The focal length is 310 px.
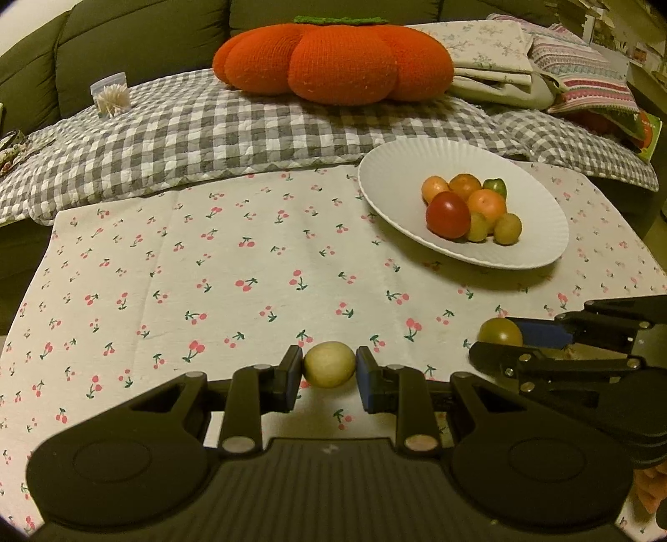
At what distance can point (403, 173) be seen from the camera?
1.002 ft

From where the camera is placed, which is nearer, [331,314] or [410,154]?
[331,314]

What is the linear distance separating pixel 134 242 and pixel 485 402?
0.317 m

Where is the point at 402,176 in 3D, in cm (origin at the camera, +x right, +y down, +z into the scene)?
(7.6, -10.8, 30.3)

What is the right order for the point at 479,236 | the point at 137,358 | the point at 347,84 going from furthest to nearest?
the point at 347,84 > the point at 479,236 > the point at 137,358

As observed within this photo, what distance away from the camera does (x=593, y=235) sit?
0.933 ft

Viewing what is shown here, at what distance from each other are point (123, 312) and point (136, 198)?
0.565 ft

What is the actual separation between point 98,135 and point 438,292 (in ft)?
1.543

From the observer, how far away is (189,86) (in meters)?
0.487

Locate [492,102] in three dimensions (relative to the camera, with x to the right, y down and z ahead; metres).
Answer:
(0.344, -0.374, 0.508)

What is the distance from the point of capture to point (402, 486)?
0.153 feet

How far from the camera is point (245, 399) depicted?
0.080 metres

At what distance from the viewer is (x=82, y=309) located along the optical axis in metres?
0.212

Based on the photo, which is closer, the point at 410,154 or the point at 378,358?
the point at 378,358

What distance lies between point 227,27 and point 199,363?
0.863 metres

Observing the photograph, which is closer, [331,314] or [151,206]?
[331,314]

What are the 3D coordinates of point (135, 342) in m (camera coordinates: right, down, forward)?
(-0.145, 0.047, 0.196)

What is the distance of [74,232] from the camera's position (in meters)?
0.276

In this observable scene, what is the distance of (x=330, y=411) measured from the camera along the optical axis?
0.559ft

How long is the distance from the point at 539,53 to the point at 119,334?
0.861 m

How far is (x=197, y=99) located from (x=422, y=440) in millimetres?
464

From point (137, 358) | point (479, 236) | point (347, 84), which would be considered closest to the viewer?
point (137, 358)

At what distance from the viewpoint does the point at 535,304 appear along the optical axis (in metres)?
0.218
